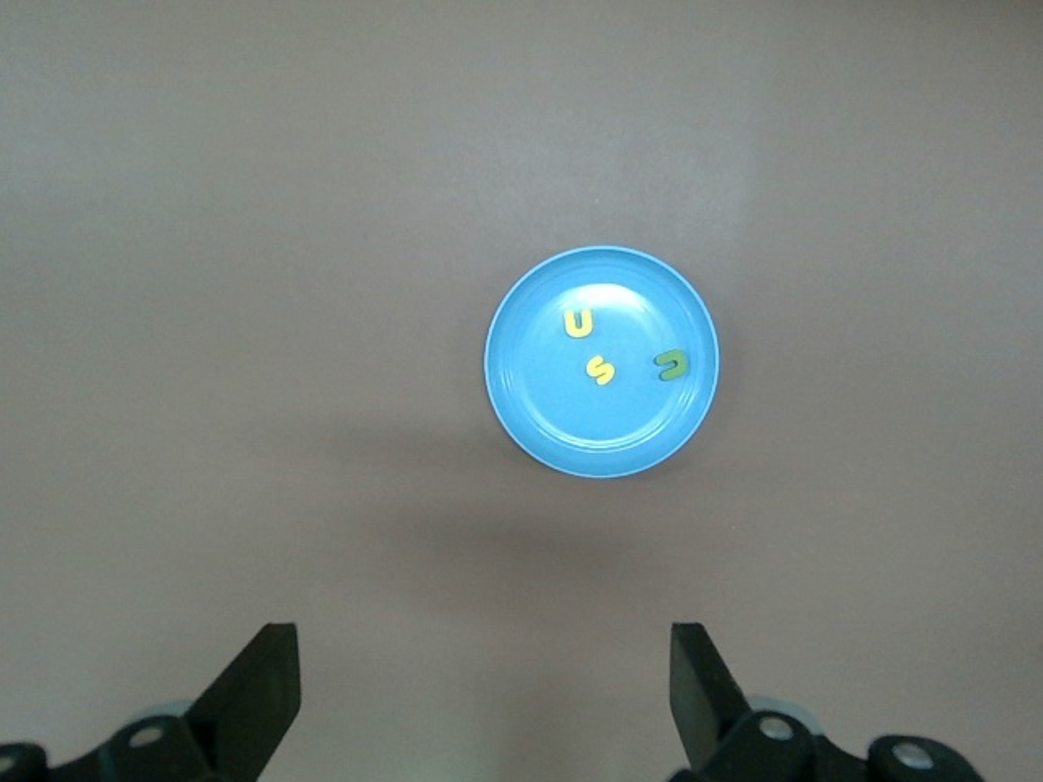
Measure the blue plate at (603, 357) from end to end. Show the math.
Physical size: about 19.7 cm
Edges: (484, 361), (717, 361)
Size in the image = 717 - 484 = 233 px
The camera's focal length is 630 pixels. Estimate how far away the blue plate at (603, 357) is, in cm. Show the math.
Distance from the camera = focal length * physical size / size in the image = 630 * 19.7 / 233 = 53.3 cm
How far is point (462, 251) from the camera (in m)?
0.548
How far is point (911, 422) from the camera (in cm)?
55.5
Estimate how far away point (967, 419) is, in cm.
55.2
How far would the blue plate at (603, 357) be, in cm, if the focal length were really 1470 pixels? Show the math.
Distance from the camera = focal length * physical size / size in the image = 1470 * 19.7 / 233 = 124.3 cm
